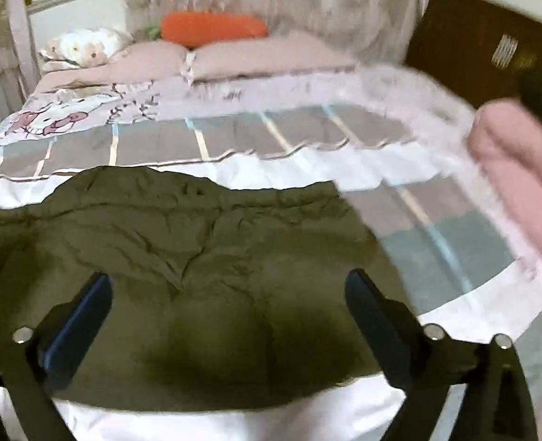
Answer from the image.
nearer the camera? the striped duvet seen at (281, 140) or the surface at (251, 241) -> The surface at (251, 241)
If I'm looking through this camera, how far away is the surface at (440, 276) (centimetres)? -> 40.0 cm
Estimate how far the surface at (251, 241) lies from the striped duvet seen at (281, 140) in the physical scene. (Unit: centimetres) -> 39.9 cm
Length of the straight line joining the surface at (469, 275) and the surface at (320, 33) (centimetres)? -> 124.6 cm
camera-to-surface at (469, 275) minus camera-to-surface at (323, 420) (centimetres)? -> 14.6 cm
